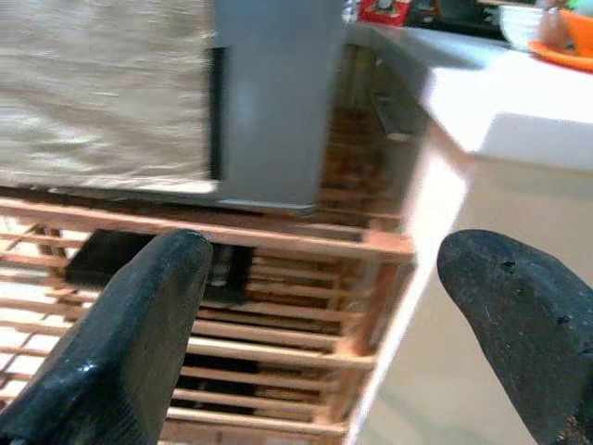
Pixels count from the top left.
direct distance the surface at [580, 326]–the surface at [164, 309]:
0.071 m
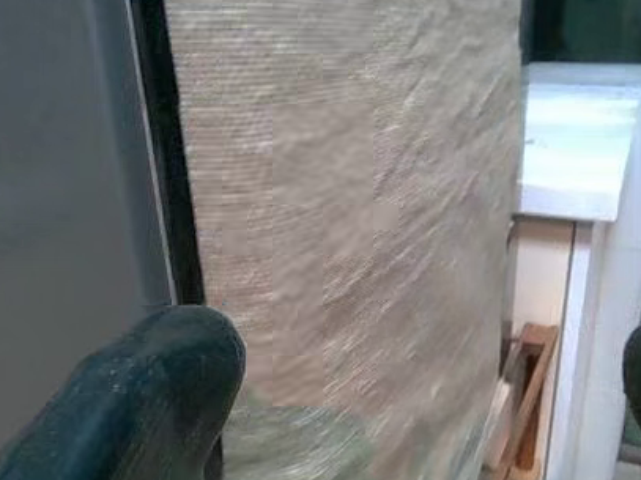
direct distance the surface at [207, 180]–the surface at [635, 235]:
1.111 m
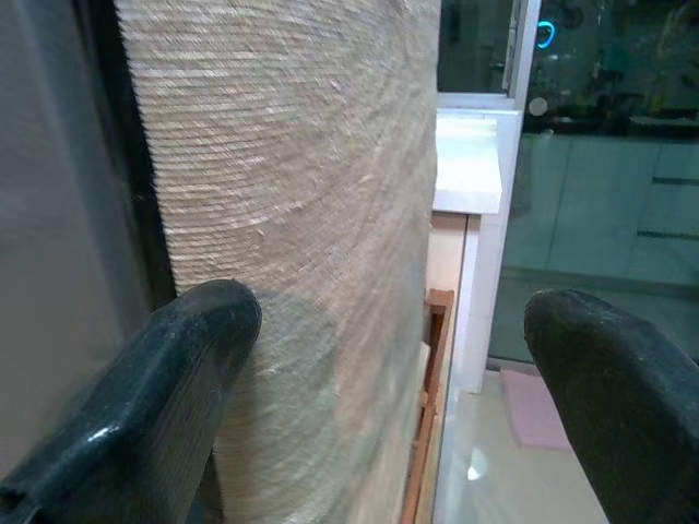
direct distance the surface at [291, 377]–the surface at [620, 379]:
0.086 m
